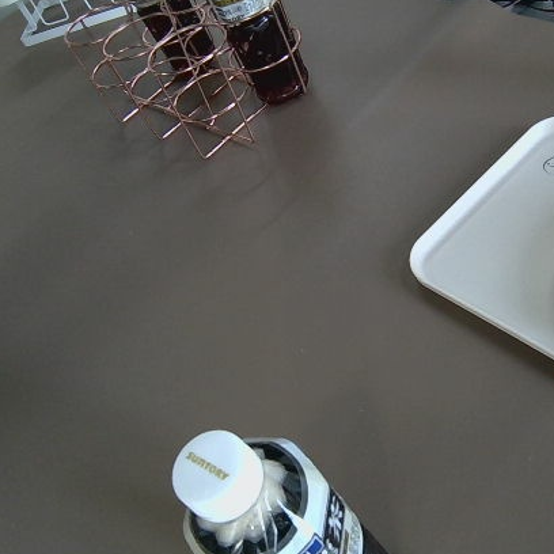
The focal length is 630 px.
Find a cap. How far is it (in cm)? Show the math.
Pixel: (217, 469)
Opposite edges: (186, 444), (249, 507)
Span in the image = √((249 - 186)² + (507 - 444)²) = 89 px
Real span ≈ 3.3 cm
Depth = focal length · real span / span in the image = 630 · 3.3 / 89 = 23.4 cm
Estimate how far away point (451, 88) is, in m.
0.657
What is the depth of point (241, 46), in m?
0.671
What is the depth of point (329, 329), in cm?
51.9
